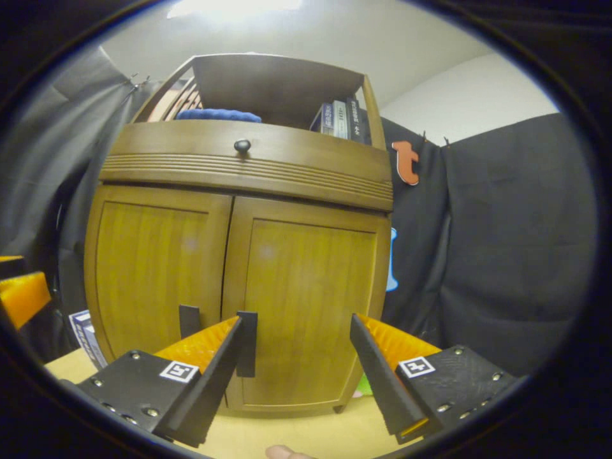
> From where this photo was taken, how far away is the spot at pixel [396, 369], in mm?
It's roughly 69 mm from the lens.
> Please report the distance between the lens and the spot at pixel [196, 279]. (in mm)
Depth: 261 mm.
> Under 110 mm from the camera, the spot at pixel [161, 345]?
no
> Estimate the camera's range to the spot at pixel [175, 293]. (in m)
Estimated at 0.248 m.
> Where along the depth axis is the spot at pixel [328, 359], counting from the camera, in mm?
About 298 mm.
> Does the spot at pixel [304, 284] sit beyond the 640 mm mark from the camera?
no
